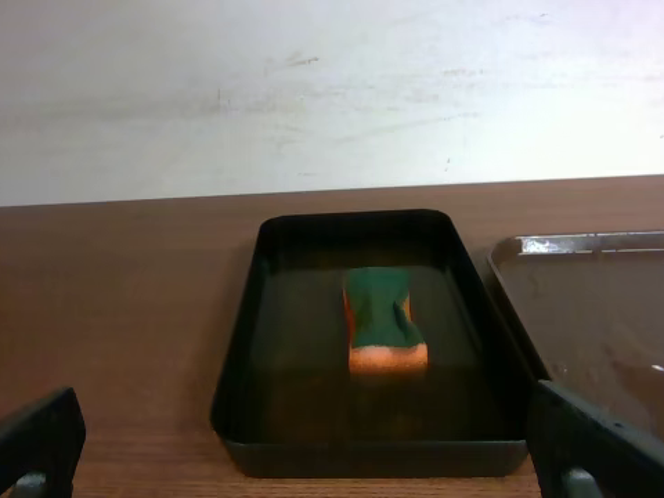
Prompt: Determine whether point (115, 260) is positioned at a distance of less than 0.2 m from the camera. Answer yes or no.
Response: No

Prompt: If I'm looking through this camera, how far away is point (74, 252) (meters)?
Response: 0.497 m

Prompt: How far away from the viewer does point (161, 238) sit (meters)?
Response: 0.518 m

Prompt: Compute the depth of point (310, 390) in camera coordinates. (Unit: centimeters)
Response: 31.1 cm

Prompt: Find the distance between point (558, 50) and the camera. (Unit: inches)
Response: 21.2 in

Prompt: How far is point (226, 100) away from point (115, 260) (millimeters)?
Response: 239 mm

